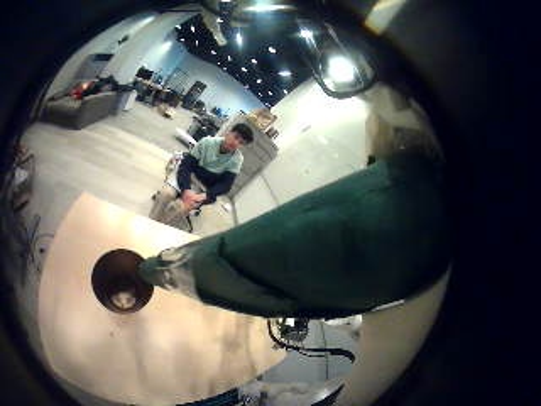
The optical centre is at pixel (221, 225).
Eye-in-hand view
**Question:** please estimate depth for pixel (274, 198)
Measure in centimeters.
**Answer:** 174.4 centimeters

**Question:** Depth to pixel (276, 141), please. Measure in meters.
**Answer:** 2.108 meters

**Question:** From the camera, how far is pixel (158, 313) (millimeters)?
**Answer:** 348 millimeters

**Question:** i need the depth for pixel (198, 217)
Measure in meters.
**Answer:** 1.754 meters

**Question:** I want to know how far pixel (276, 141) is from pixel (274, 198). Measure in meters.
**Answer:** 1.370 meters

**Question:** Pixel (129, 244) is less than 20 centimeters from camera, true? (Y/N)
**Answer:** N

